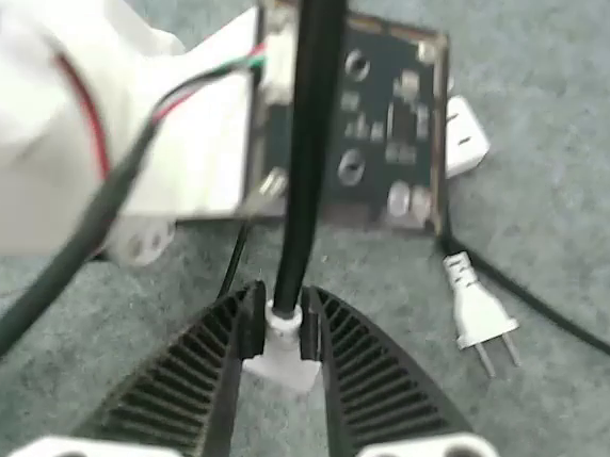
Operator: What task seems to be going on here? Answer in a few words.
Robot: Handling a cable's connector
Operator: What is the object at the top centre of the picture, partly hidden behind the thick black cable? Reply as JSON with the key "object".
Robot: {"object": "circuit board"}
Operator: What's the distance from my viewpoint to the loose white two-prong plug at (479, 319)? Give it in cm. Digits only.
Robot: 21.1
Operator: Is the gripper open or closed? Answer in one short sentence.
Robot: The gripper is mostly closed, with its fingers on either side of a cable end.
